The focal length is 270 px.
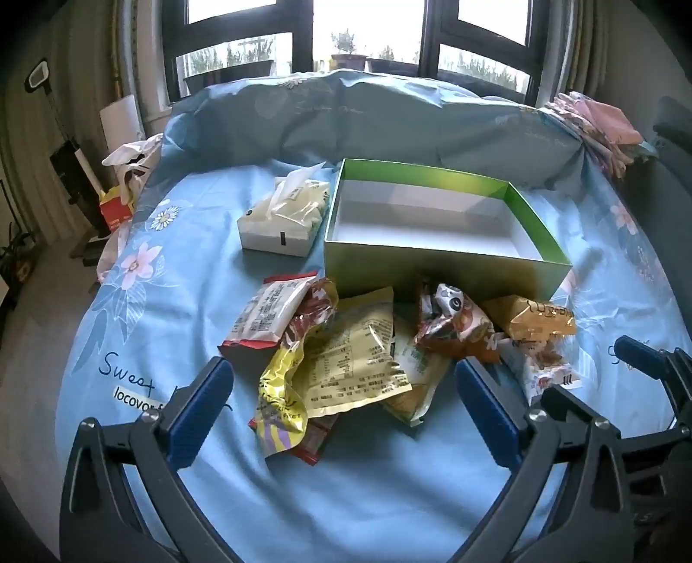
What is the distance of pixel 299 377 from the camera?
0.19m

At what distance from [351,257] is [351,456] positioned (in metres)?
0.16

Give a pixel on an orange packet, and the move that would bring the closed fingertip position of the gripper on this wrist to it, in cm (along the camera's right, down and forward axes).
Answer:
(540, 320), offset (16.7, -0.3, 5.2)

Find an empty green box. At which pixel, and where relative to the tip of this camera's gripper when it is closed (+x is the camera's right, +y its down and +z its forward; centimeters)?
[437, 256], offset (7.8, -5.8, 8.9)

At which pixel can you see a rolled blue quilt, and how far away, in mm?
(367,117), 494 mm

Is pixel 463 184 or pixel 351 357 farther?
pixel 463 184

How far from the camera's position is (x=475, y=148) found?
1.673ft

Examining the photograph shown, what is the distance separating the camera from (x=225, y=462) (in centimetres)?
14.8

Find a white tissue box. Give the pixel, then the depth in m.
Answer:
[281, 221], 0.280 m

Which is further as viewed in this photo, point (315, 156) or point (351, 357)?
point (315, 156)

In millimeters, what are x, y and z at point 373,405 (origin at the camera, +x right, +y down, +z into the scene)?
(20, 95, 191)

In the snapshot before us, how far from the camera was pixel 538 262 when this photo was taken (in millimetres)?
213

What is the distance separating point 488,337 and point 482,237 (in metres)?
0.20

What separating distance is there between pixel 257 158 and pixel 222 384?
21.03 inches

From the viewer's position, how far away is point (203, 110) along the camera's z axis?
48.0cm

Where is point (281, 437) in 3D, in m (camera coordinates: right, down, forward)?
(-0.039, 0.092, 0.136)

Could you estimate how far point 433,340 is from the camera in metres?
0.18

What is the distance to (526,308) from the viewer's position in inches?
7.33

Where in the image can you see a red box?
(114, 212)

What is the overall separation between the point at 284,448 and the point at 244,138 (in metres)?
0.60

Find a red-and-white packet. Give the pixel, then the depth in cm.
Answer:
[267, 315], 21.7 cm

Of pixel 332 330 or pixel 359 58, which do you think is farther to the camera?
pixel 359 58

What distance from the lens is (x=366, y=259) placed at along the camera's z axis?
9.02 inches
